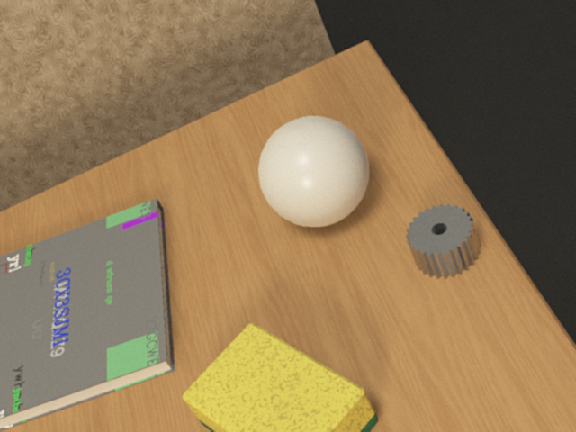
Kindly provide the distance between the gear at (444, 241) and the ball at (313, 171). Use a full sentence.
The direct distance between the gear at (444, 241) and the ball at (313, 171) works out to 84 mm.
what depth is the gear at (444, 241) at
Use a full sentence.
The gear at (444, 241) has a depth from the camera of 524 mm.
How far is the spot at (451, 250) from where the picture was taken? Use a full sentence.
Measured from the camera, the spot at (451, 250) is 518 mm away.
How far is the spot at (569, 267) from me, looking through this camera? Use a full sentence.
The spot at (569, 267) has a depth from the camera of 1392 mm.
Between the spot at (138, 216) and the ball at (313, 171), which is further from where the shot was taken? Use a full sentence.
Of the ball at (313, 171) and the spot at (138, 216), the more distant from the viewpoint is the spot at (138, 216).
